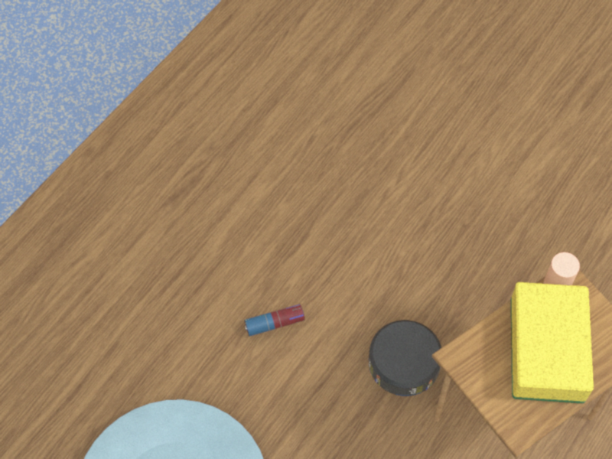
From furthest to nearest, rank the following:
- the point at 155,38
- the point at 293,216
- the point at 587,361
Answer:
1. the point at 155,38
2. the point at 293,216
3. the point at 587,361

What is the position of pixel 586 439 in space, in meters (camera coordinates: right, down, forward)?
(0.320, 0.240, 1.251)

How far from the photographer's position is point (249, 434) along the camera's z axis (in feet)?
4.07

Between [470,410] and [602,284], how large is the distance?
0.770ft

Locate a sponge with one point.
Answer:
(551, 343)

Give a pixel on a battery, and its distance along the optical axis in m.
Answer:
[275,320], 1.305 m

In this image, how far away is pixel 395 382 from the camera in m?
1.25

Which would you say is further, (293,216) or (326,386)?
(293,216)

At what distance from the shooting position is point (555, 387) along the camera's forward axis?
3.380 ft

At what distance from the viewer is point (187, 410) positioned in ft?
4.13

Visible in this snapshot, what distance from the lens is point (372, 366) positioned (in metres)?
1.27

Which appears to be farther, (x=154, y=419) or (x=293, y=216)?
(x=293, y=216)

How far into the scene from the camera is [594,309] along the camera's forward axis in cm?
110.8

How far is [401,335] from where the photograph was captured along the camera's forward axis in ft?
4.19

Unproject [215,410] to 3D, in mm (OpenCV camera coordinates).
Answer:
(-104, 207, 1255)

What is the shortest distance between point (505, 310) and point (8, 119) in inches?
64.25

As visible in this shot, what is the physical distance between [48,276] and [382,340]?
16.64 inches

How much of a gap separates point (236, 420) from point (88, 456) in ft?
0.56

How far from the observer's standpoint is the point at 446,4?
5.097 ft
